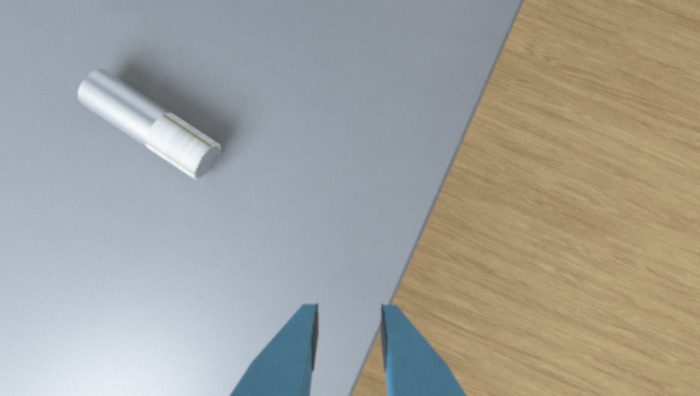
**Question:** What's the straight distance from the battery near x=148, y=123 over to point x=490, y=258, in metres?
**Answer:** 0.726 metres

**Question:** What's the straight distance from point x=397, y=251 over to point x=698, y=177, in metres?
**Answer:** 0.843 metres

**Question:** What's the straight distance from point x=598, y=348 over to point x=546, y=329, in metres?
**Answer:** 0.095 metres

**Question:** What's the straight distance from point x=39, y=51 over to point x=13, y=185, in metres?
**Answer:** 0.072 metres

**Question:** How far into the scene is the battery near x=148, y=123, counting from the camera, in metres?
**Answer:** 0.228 metres

